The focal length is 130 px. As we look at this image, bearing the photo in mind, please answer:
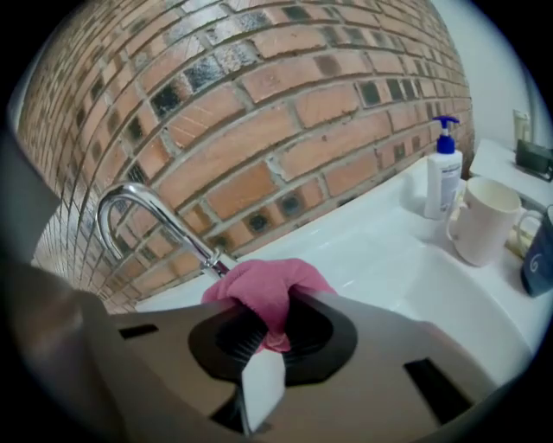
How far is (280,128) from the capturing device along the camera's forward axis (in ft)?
0.53

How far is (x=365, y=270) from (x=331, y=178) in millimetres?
156

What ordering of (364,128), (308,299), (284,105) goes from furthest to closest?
(364,128), (284,105), (308,299)

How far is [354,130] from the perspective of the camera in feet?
0.56

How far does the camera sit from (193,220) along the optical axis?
20.4 cm

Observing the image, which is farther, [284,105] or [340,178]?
[340,178]

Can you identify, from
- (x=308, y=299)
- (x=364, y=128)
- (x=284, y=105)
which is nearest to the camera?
(x=308, y=299)

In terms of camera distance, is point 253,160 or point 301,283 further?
point 253,160

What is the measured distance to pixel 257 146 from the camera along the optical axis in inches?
6.68

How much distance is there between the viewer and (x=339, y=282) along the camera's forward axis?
6.71 inches

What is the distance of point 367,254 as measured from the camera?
0.575 ft

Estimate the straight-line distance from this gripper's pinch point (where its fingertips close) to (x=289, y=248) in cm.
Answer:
12.6

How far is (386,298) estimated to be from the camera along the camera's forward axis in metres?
0.13

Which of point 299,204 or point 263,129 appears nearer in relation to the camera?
point 263,129

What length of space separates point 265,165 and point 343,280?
0.20m

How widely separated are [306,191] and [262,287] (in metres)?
0.17

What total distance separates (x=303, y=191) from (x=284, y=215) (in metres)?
0.05

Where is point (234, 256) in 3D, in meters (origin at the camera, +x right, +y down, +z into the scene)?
(-0.082, 0.074, 0.249)

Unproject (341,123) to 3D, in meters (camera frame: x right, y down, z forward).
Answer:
(0.105, -0.153, 0.165)

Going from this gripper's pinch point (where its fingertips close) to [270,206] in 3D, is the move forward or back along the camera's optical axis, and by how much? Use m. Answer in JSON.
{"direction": "forward", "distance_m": 0.107}

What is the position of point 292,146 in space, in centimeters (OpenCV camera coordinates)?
(2.5, -10.7, 17.6)

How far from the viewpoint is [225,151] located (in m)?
0.17

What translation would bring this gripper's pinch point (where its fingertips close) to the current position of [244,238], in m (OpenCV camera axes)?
(-0.051, -0.019, 0.127)

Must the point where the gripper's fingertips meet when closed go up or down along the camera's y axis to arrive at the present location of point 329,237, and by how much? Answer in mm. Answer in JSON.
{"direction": "up", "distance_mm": 23}

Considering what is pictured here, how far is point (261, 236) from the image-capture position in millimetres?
237

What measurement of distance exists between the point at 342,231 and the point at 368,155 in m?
0.15

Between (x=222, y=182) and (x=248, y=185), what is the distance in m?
0.04
